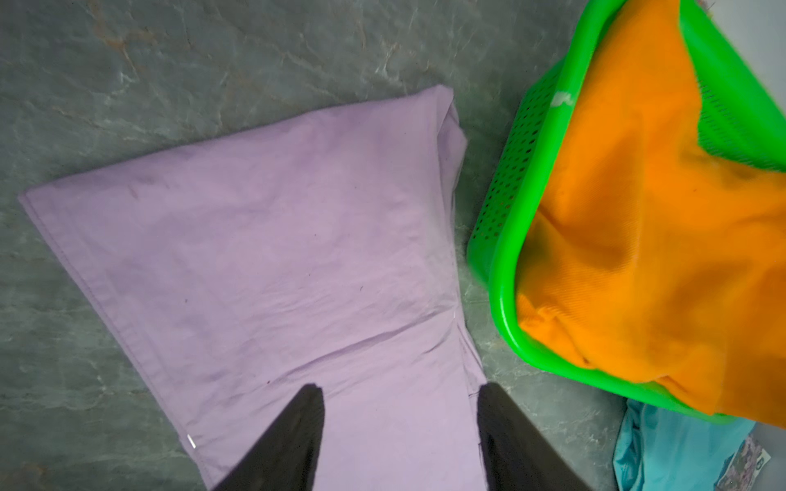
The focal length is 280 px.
Query: sideways move needed to align with the lilac cloth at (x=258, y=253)?
A) left 10.3 cm
B) right 10.3 cm
Result: A
Query: Tell me whether the jaws would still fall short of the lilac cloth once pushed 20 cm along their axis.
A) Yes
B) No
Result: B
